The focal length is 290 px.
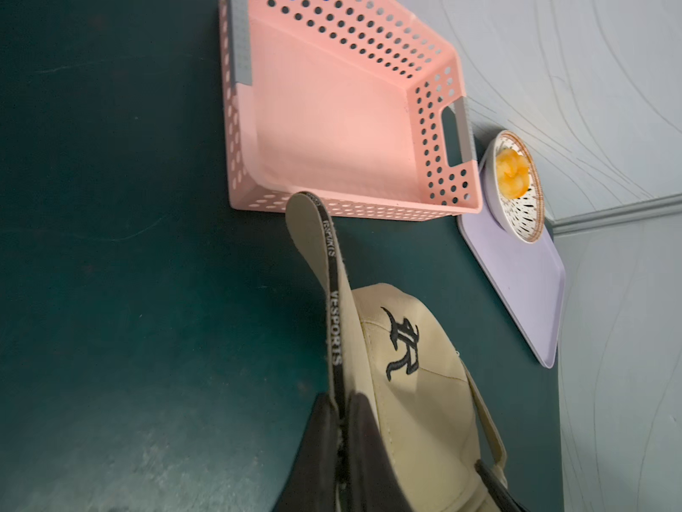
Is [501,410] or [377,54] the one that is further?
[501,410]

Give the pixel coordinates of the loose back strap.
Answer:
(486, 426)

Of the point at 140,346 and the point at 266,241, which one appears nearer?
the point at 140,346

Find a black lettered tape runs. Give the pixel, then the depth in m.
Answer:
[333, 311], 0.088 m

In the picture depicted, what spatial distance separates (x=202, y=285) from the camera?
0.741ft

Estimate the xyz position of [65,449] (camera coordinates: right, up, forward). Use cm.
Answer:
(-16.3, -10.7, 17.2)

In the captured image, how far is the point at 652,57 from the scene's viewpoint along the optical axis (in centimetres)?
38.9

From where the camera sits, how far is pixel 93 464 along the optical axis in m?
0.18

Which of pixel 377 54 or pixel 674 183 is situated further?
pixel 674 183

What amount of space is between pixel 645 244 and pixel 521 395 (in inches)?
17.86

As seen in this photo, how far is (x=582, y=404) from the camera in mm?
604

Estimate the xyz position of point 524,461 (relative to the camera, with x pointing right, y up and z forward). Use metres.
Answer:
(0.294, -0.308, 0.463)

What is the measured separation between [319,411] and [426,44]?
400mm

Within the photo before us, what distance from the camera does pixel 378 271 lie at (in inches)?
13.25

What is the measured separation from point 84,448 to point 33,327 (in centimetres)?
7.5

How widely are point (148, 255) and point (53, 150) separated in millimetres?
83

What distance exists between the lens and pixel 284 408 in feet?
0.82

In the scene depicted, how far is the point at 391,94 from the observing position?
0.39 meters

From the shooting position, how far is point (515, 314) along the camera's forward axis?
501mm
